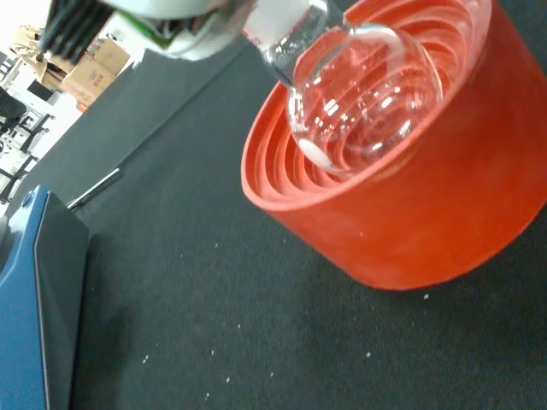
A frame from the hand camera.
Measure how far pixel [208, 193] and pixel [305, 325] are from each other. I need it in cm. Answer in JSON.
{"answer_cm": 14.7}
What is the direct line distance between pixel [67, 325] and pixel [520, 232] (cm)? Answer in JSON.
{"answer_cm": 27.4}
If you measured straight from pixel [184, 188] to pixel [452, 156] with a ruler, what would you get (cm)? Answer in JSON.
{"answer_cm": 24.6}
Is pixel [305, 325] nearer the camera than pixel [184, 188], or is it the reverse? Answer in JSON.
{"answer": "pixel [305, 325]"}
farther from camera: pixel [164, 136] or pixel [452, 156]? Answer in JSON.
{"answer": "pixel [164, 136]"}
